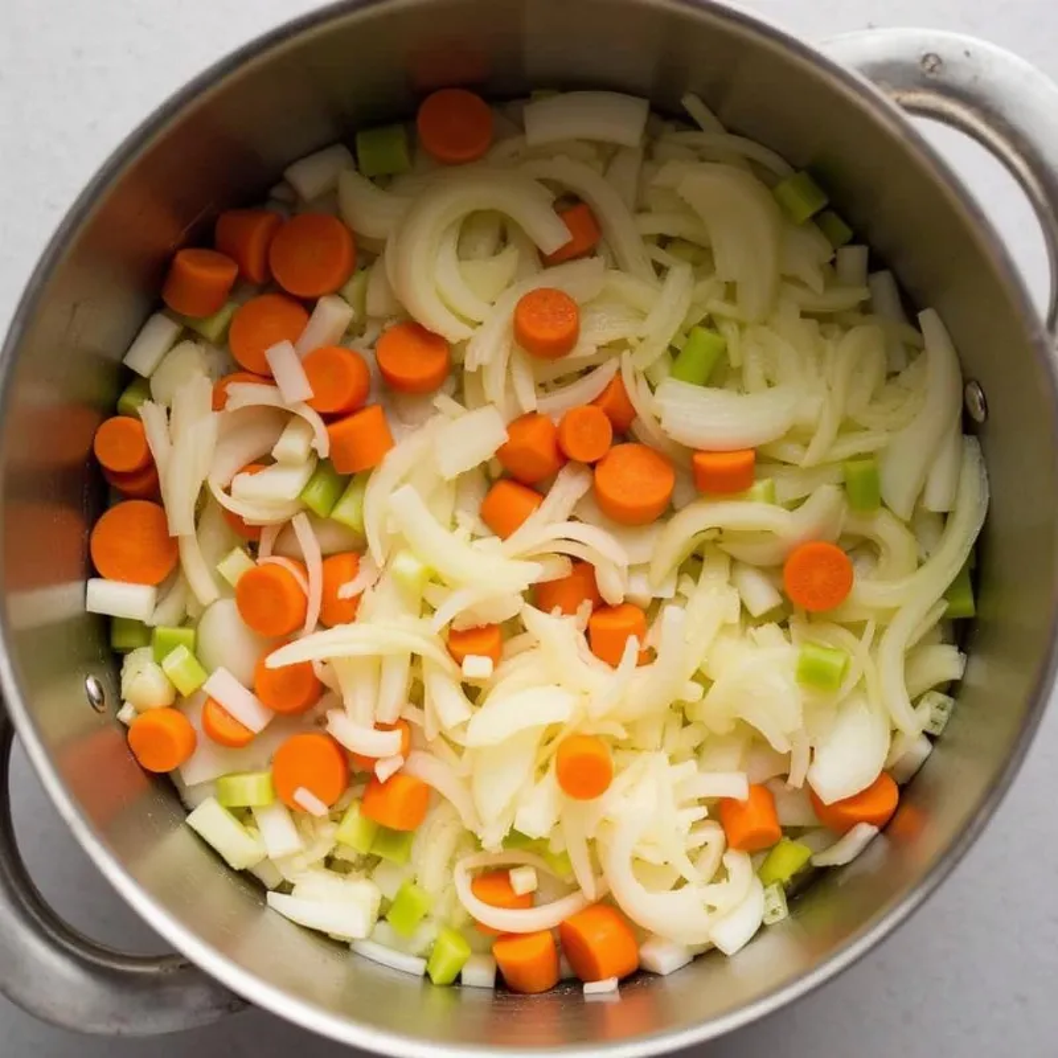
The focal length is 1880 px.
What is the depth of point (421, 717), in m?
0.517
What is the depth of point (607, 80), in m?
0.509
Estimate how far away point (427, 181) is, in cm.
51.7
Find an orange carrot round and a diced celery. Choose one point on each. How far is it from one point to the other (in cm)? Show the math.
Orange carrot round: at (134, 544), depth ~ 51.6 cm
Diced celery: at (447, 956), depth ~ 50.6 cm
Gap in the image plane ~ 14.0 cm
Depth gap = 51.6 - 50.6 = 1.0 cm
Distance = sqrt(gap in the image plane**2 + depth gap**2) = sqrt(14.0**2 + 1.0**2) = 14.0 cm
